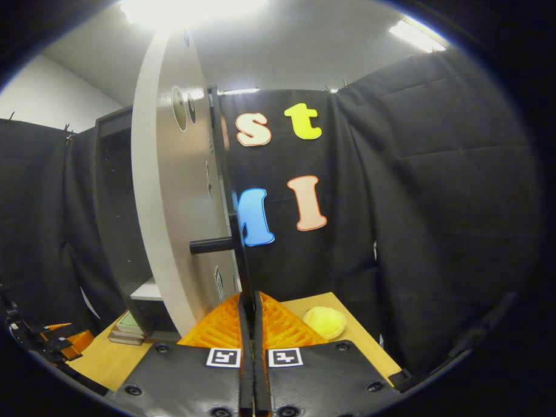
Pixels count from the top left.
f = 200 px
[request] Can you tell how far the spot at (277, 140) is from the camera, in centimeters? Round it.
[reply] 38
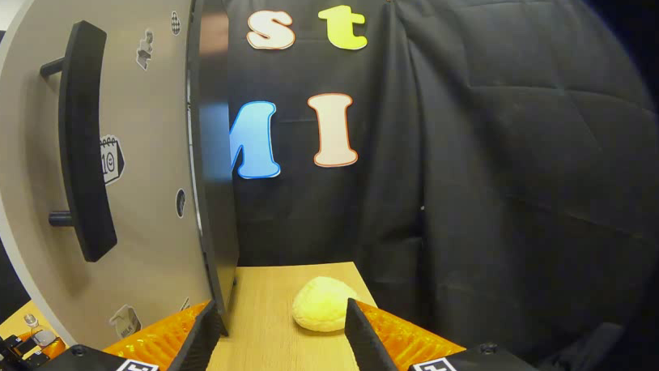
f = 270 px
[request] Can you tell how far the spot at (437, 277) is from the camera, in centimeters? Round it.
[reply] 35
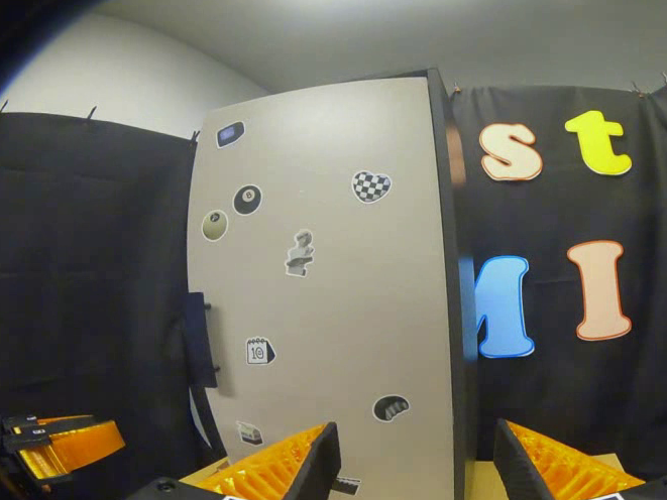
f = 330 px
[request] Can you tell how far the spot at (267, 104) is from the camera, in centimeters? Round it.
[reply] 36
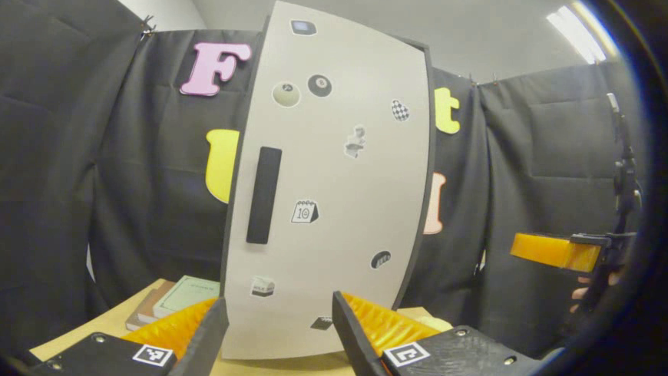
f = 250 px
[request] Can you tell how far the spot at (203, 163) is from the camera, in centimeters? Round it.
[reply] 81
